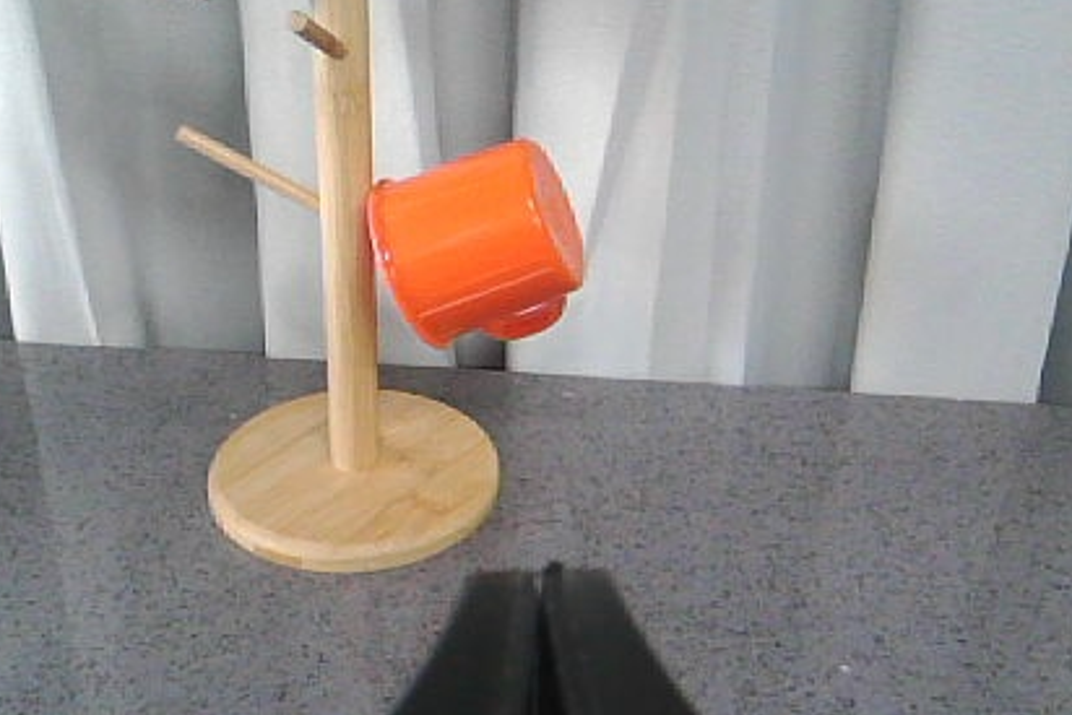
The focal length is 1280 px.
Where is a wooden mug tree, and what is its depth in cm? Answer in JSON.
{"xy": [352, 477], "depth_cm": 57.8}
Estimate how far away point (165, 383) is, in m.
0.664
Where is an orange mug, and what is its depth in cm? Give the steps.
Position in the image: (474, 235)
Endpoints: (388, 278), (574, 220)
Span in the image = √((574 − 388)² + (278 − 220)²) = 195 px
Real span ≈ 8.3 cm
Distance = focal length × real span ÷ span in the image = 1280 × 8.3 ÷ 195 = 54.5 cm
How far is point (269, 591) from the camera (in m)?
0.526
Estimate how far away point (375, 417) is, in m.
0.582
